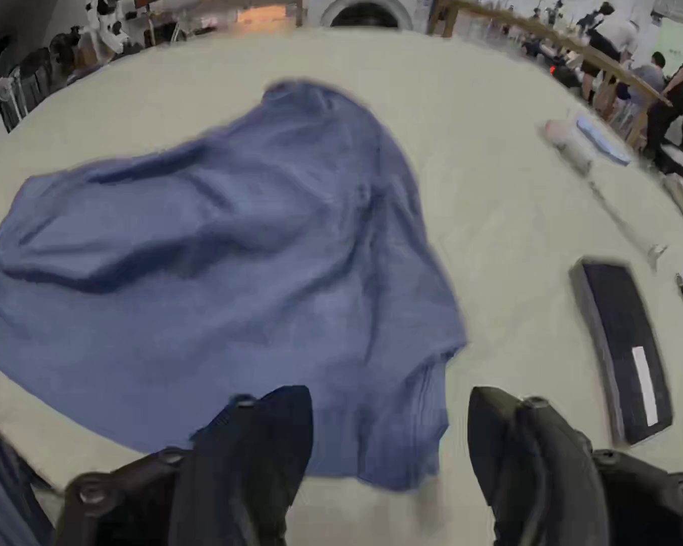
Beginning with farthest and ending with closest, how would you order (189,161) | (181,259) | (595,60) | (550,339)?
1. (595,60)
2. (189,161)
3. (181,259)
4. (550,339)

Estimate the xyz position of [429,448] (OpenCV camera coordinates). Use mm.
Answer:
(45, 98, 134)

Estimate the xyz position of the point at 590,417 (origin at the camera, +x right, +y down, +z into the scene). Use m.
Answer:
(0.167, 0.105, 0.129)

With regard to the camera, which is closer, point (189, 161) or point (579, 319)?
point (579, 319)

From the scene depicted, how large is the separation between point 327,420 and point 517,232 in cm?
21.7

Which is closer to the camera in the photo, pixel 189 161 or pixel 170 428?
pixel 170 428

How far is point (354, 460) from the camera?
136 mm

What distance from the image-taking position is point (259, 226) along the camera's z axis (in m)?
0.208

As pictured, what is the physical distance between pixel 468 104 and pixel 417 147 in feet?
0.635

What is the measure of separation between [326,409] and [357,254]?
0.106 meters

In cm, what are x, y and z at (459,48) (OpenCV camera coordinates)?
(34.1, -71.0, 65.8)

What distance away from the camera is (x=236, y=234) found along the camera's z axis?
206mm

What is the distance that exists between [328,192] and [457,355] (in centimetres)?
15.7

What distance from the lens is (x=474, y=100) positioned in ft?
1.258

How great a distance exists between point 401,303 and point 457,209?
4.50 inches

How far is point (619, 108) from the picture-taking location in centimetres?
188.8

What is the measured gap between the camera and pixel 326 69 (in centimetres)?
43.2

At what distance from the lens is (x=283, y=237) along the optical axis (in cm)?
20.9

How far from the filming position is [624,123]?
1903 mm

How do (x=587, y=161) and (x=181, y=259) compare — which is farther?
(x=587, y=161)

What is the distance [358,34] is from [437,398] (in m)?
0.943

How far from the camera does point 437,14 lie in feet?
3.149

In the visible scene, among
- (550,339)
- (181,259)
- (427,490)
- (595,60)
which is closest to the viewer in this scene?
(427,490)
